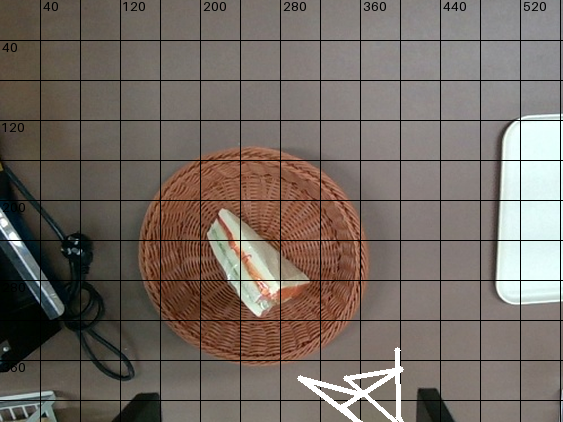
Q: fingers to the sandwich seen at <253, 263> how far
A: 36.7 cm.
